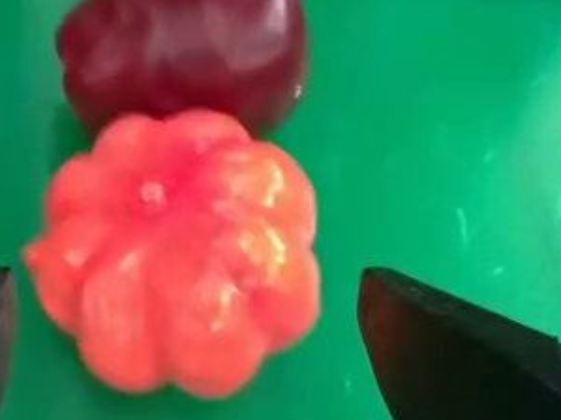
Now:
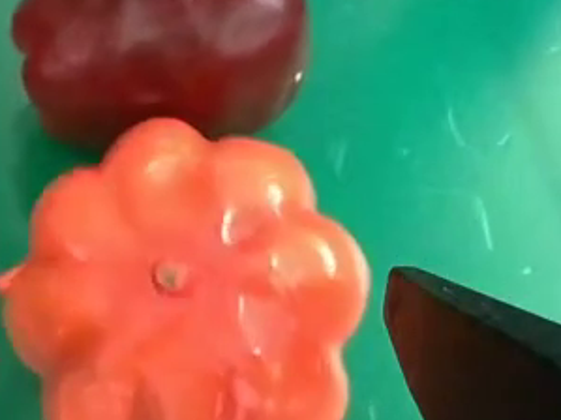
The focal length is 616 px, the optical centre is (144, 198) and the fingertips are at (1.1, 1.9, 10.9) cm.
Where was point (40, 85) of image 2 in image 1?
[79, 92]
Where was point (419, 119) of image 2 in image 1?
[411, 133]
